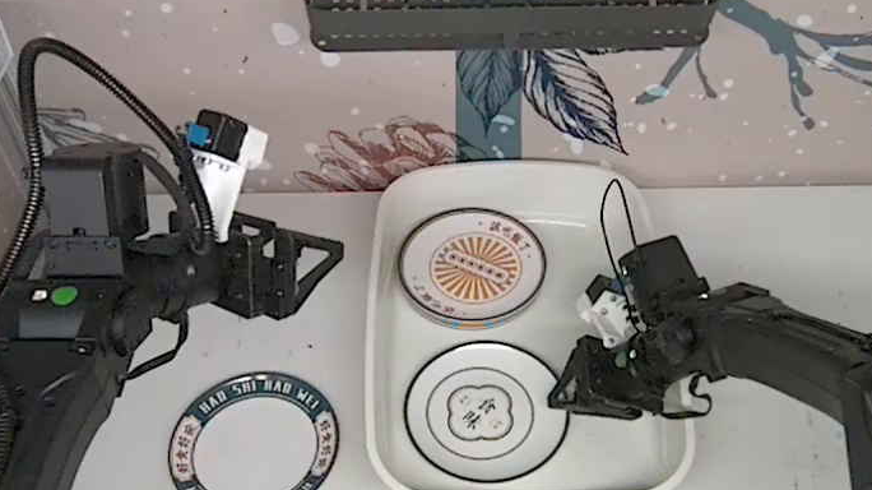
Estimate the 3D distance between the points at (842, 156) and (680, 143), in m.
0.22
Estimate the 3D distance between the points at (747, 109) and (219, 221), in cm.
74.9
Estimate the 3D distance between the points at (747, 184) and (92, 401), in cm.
96.7
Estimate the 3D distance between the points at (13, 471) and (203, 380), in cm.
59.5
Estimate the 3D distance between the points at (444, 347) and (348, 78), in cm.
35.8
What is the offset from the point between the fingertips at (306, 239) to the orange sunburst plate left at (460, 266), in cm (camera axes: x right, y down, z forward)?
13.4, 1.7, 34.9
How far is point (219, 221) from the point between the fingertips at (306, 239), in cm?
9.9
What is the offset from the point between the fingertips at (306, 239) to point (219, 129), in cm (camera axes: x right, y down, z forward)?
-4.6, -7.5, -11.0
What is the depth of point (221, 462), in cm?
98.8
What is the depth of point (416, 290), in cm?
109.8
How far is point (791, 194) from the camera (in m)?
1.24
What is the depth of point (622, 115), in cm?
119.4
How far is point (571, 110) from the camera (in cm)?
118.2
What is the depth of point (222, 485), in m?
0.96
